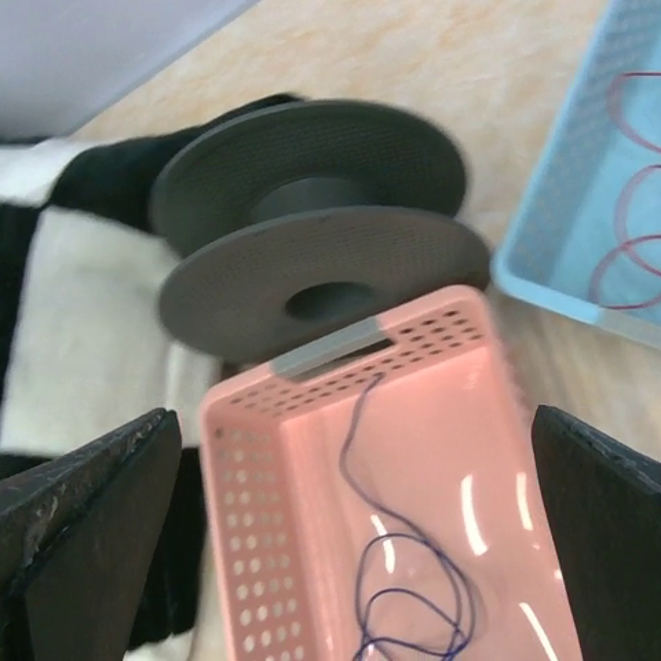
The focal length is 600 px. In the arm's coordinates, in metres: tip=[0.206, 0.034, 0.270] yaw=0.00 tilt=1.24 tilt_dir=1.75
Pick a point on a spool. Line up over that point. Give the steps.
Spool: pixel (295, 244)
Spot straight below the gripper: (550, 487)
Offset right in the image ~ -0.079 m
Offset up in the image ~ 0.104 m
Image right, in the arm's axes = (cos(yaw), sin(yaw)) = (cos(0.00), sin(0.00)) = (1.000, 0.000)
Image up, in the arm's axes = (-sin(yaw), cos(yaw)) = (0.000, 1.000)
Move = offset right * image right + offset up * image up = -0.079 * (1.000, 0.000) + 0.104 * (0.000, 1.000) = (-0.079, 0.104) m
New position = tip + move = (0.206, 0.034) + (-0.079, 0.104) = (0.127, 0.138) m
Length of the move = sqrt((-0.079)**2 + 0.104**2) = 0.131 m
Lined up before moving (within 0.02 m)? 0.131 >= 0.02, so no
